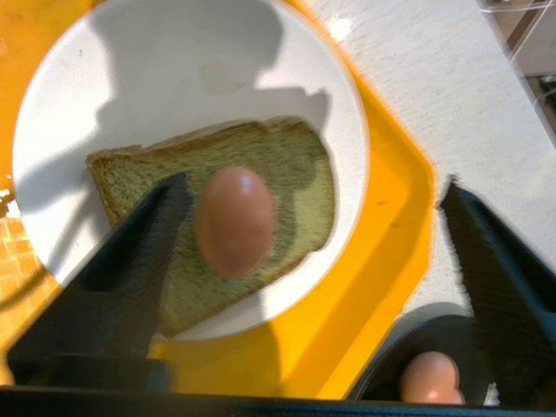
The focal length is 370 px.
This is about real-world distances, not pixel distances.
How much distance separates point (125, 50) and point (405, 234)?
236 millimetres

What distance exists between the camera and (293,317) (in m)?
0.289

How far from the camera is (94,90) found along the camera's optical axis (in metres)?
0.175

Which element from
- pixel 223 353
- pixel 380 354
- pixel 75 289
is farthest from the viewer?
pixel 380 354

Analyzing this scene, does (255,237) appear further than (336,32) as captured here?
No

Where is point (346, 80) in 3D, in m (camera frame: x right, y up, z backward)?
(0.041, 0.077, -0.226)

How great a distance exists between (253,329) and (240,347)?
16 millimetres

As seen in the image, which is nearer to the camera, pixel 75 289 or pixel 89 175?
pixel 75 289

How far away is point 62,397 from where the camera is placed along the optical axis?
2.17 inches

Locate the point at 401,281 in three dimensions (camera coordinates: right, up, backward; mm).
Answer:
(98, -58, -294)

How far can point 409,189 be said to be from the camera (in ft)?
1.007

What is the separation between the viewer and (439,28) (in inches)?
10.88

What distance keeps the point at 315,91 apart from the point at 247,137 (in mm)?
52

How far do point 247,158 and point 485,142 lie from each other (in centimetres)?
24.3

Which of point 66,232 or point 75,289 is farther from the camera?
point 66,232

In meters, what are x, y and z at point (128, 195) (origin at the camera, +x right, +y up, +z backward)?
(-0.074, 0.006, -0.186)

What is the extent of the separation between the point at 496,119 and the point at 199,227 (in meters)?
0.291

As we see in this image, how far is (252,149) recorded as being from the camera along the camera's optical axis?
20.8 centimetres

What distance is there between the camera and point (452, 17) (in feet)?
0.913

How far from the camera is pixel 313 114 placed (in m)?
0.225

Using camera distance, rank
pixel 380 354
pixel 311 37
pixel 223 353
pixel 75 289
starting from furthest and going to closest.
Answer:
pixel 380 354, pixel 223 353, pixel 311 37, pixel 75 289

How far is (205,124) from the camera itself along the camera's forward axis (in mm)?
205

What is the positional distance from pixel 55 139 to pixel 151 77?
0.054 m
